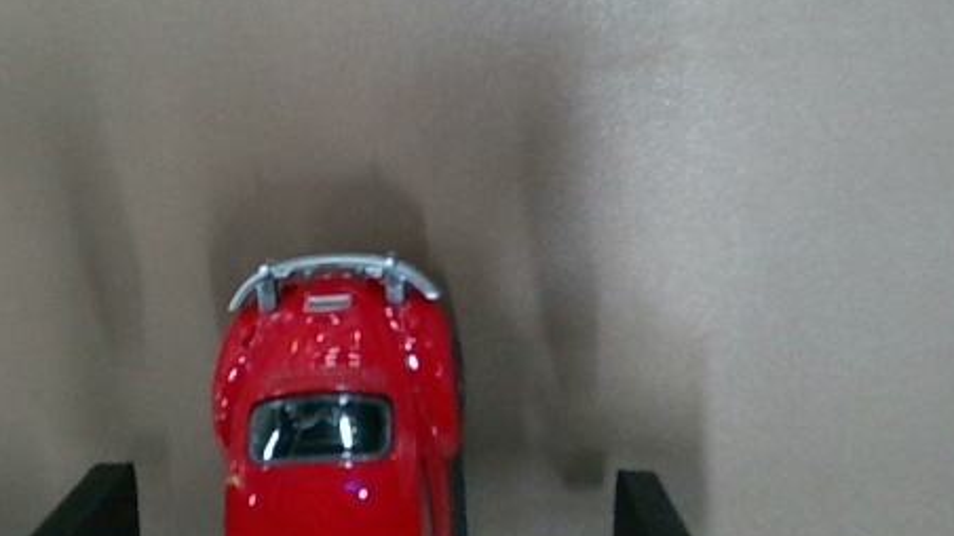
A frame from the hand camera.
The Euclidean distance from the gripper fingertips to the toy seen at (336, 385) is 0.045m.
